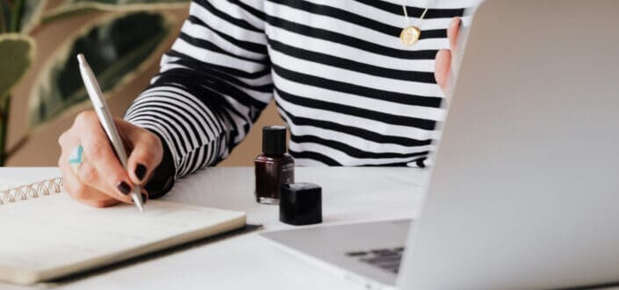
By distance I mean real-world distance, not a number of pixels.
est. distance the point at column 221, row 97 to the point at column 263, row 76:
9 cm
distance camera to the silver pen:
90 cm
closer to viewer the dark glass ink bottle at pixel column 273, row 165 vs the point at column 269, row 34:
The dark glass ink bottle at pixel column 273, row 165
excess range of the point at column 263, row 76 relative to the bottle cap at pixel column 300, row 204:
47 cm
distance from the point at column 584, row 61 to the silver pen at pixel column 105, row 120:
40 cm
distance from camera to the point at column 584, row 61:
66 cm
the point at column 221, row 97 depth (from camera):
129 cm
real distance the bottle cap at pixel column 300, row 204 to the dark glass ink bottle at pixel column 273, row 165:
8 cm
